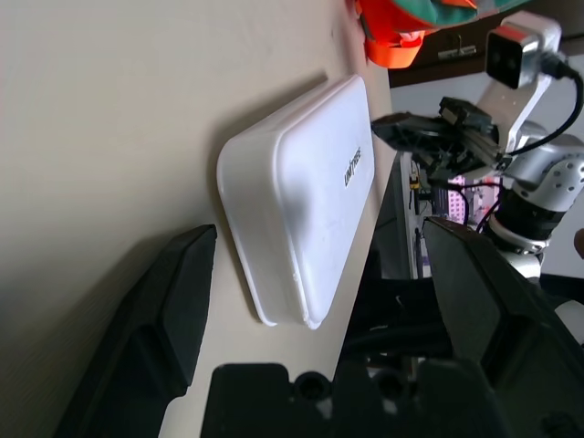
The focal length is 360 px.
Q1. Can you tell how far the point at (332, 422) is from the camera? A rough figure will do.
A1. About 0.05 m.

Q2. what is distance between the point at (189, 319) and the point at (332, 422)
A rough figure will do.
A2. About 0.05 m.

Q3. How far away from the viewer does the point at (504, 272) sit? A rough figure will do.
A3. About 0.08 m.

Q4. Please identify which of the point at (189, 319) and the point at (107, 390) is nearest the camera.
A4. The point at (107, 390).

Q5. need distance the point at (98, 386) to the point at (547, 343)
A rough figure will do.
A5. About 0.08 m.

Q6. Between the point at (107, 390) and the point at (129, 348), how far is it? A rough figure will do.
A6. About 0.01 m.

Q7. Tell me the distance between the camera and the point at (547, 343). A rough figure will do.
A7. About 0.07 m.

